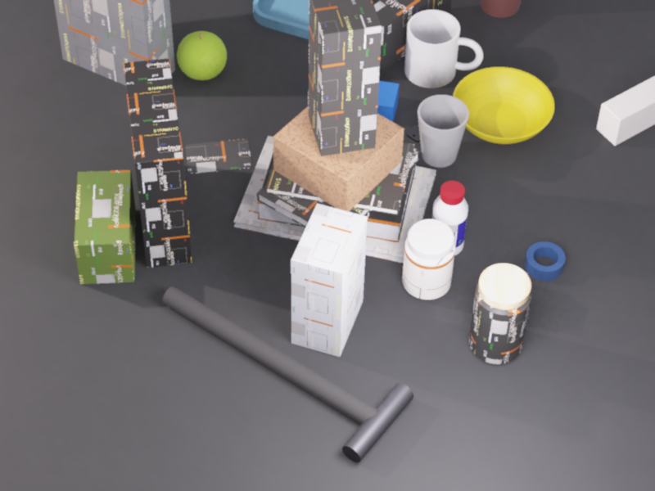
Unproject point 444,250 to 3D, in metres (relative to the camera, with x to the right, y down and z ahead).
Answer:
(0.143, 0.005, 1.954)

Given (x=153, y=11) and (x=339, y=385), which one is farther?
(x=153, y=11)

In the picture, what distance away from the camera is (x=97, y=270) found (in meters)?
2.011

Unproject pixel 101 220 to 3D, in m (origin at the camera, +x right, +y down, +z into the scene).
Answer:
(-0.282, -0.031, 1.997)

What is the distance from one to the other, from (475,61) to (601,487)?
675 millimetres

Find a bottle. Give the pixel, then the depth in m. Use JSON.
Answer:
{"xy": [452, 211], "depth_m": 2.007}

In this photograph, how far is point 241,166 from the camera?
216.2cm

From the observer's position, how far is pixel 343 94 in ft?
6.310

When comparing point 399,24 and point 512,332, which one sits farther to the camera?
point 399,24

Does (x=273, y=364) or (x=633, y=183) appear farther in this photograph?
(x=633, y=183)

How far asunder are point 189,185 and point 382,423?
0.464m

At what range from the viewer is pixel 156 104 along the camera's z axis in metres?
1.959

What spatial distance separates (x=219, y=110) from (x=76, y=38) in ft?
0.739

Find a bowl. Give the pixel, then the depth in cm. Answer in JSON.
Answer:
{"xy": [505, 104], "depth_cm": 224.0}

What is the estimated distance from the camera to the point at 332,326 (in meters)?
1.921

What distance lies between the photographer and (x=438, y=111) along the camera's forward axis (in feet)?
7.078

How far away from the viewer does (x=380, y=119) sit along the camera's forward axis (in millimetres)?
2042

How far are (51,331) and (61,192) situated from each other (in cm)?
23.0

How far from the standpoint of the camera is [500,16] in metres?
2.359
